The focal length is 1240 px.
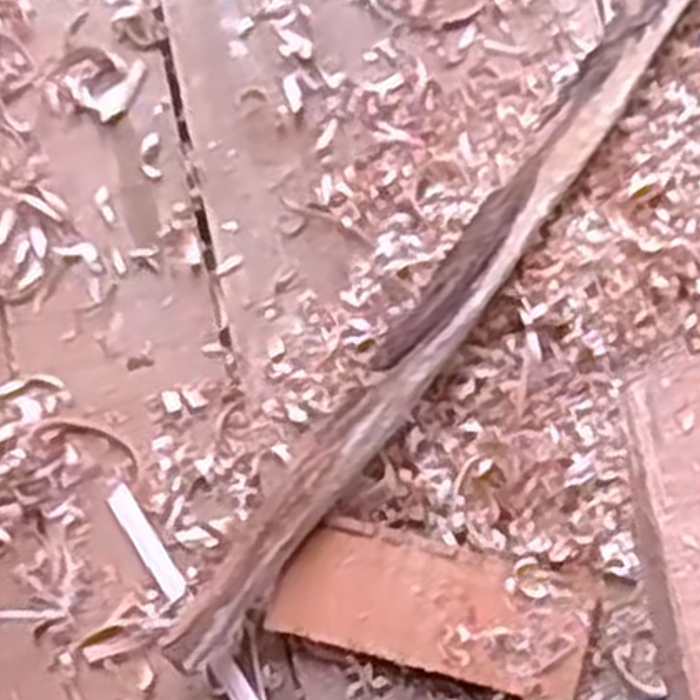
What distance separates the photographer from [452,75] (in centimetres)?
51.0

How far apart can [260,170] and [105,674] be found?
0.204 metres

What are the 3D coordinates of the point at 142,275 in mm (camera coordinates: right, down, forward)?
(-81, -29, 506)

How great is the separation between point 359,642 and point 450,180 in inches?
7.30

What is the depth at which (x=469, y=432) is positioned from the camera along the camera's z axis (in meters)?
0.478

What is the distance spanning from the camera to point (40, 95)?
0.520m

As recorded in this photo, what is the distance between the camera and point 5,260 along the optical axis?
1.666 ft

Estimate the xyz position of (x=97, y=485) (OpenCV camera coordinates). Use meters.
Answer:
(-0.095, 0.052, 0.488)

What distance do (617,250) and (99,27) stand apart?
0.749ft

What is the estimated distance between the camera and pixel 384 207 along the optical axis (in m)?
0.501

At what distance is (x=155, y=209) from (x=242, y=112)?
5.2 centimetres

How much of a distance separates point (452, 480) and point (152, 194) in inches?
6.55

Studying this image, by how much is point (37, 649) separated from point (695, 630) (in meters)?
0.283

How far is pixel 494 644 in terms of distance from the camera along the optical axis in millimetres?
450

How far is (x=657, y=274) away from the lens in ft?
1.563

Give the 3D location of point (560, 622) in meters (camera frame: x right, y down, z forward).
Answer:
(0.078, 0.101, 0.450)

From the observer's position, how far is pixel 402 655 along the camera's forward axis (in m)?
0.455

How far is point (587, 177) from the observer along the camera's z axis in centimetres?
48.9
